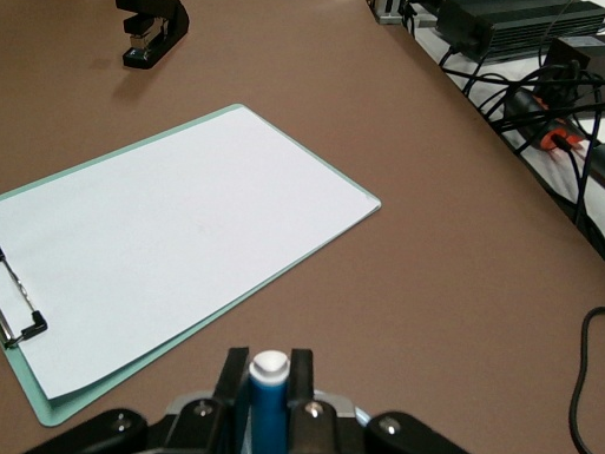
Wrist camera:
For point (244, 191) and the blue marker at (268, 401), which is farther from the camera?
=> point (244, 191)
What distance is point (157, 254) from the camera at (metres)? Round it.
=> about 0.36 m
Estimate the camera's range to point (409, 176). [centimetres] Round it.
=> about 46 cm
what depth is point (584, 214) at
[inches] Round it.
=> about 17 in
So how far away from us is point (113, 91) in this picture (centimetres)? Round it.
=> about 53 cm
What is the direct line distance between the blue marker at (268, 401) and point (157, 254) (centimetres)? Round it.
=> about 24 cm
